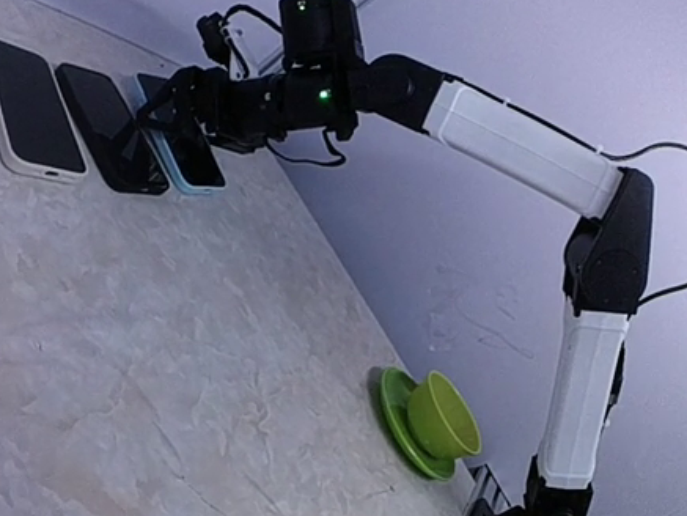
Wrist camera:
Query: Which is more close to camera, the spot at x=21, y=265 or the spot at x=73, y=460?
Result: the spot at x=73, y=460
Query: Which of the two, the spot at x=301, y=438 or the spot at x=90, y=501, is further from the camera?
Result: the spot at x=301, y=438
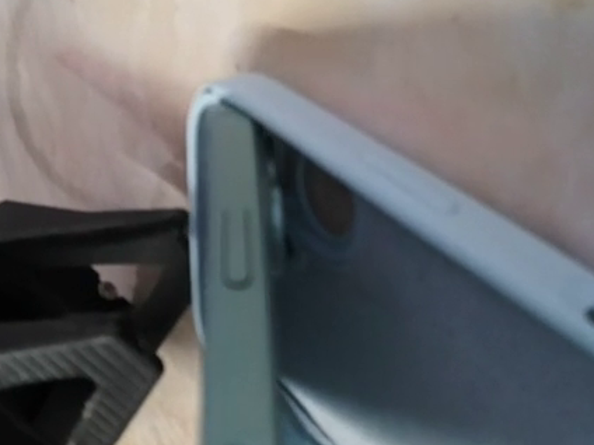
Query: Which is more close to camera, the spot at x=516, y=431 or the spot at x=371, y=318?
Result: the spot at x=516, y=431
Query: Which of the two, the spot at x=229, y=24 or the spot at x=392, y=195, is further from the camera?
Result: the spot at x=229, y=24
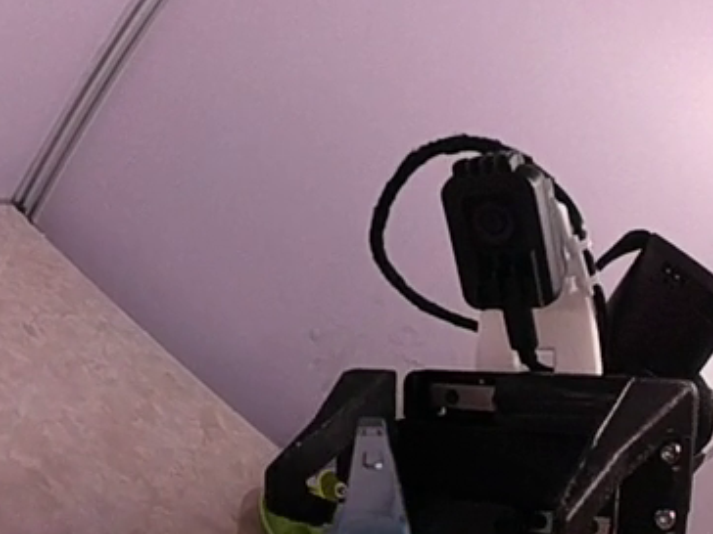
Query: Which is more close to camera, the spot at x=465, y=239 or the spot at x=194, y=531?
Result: the spot at x=465, y=239
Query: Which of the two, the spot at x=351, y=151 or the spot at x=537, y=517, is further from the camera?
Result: the spot at x=351, y=151
